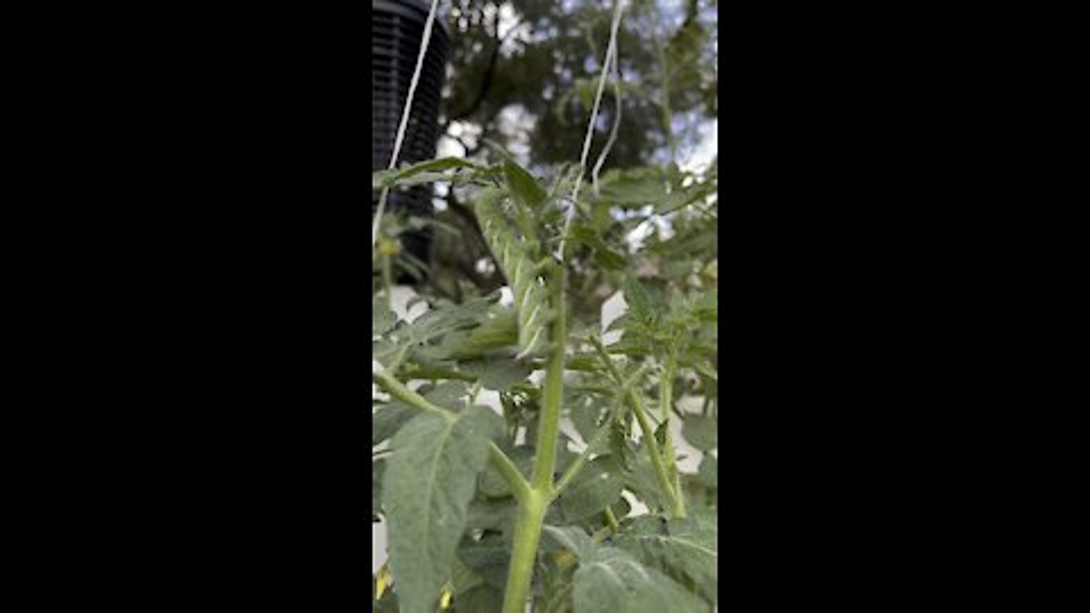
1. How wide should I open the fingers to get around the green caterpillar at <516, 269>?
0.014 m.
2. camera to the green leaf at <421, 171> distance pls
0.680 m.
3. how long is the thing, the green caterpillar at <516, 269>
0.072 m.
